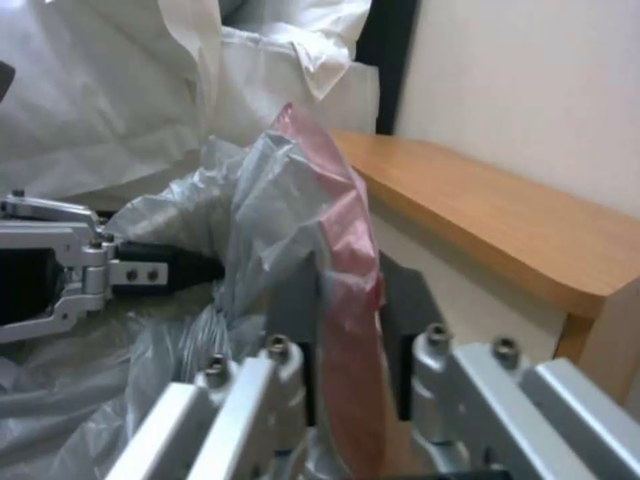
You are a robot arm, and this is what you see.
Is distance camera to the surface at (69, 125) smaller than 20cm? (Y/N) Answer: N.
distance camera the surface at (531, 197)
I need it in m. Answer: Approximately 0.402m.
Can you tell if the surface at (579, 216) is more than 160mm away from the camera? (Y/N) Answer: Y.
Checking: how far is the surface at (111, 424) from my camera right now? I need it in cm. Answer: Approximately 15.7cm.
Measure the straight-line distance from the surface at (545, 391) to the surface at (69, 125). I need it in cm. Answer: Approximately 46.3cm.
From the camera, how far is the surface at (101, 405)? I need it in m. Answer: Approximately 0.164m.
